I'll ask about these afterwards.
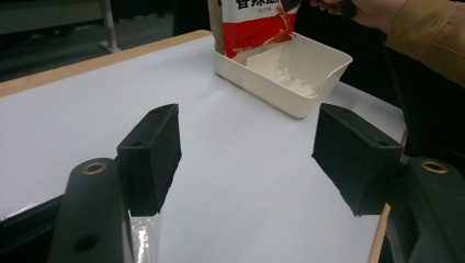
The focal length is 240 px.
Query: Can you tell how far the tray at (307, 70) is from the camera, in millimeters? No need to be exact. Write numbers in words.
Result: four hundred eighty-nine millimetres
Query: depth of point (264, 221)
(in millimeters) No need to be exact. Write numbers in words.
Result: two hundred sixty-seven millimetres
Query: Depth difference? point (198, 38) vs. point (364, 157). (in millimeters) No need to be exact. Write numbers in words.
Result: five hundred forty-six millimetres
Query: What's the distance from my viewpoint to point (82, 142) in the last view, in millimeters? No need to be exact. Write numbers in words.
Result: three hundred eight millimetres
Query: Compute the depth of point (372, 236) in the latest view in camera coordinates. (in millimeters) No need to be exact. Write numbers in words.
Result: two hundred seventy-six millimetres
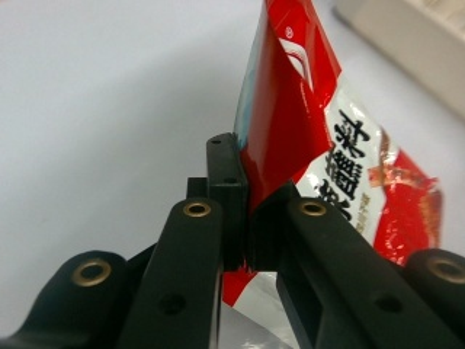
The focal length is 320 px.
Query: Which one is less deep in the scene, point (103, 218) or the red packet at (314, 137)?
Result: the red packet at (314, 137)
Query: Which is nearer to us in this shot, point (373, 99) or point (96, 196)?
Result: point (96, 196)
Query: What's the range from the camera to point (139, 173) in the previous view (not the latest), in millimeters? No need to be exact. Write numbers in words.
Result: seventy-four millimetres
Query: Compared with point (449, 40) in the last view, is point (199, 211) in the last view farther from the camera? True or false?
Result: false
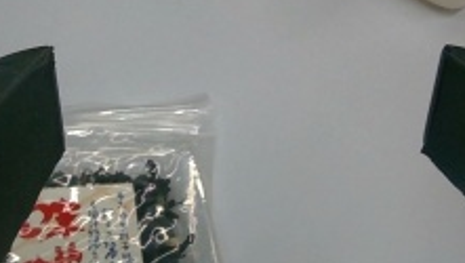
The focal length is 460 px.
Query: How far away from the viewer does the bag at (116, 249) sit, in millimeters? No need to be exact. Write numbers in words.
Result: two hundred twenty millimetres
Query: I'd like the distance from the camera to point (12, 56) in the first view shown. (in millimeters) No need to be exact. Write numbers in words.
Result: one thousand five hundred seventy millimetres
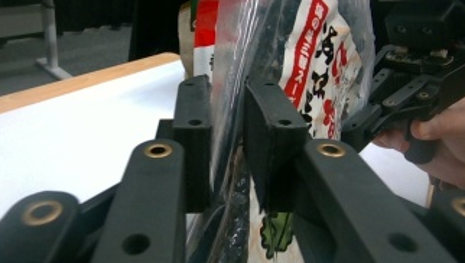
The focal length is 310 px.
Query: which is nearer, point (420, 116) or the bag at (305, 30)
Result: the bag at (305, 30)
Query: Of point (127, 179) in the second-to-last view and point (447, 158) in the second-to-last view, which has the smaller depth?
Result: point (447, 158) in the second-to-last view
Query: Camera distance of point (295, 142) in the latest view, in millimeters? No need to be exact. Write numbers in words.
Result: eighty-five millimetres
